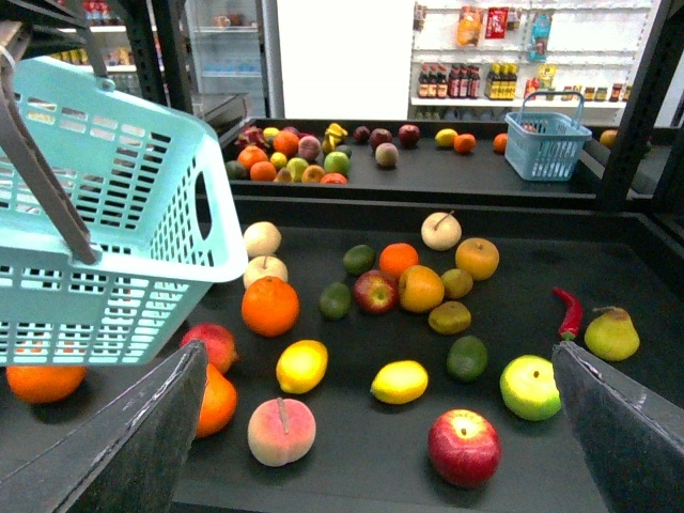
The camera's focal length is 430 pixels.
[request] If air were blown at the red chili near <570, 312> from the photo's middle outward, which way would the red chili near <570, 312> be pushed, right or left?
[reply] right
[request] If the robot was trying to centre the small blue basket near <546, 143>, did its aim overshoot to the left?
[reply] yes
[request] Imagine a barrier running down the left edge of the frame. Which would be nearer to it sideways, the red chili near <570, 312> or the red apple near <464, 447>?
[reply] the red apple
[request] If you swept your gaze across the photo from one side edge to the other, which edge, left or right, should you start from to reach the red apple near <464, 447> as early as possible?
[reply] right
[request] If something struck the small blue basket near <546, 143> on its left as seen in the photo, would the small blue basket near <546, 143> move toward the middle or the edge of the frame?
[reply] the edge
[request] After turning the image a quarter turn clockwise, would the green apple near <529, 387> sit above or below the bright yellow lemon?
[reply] below
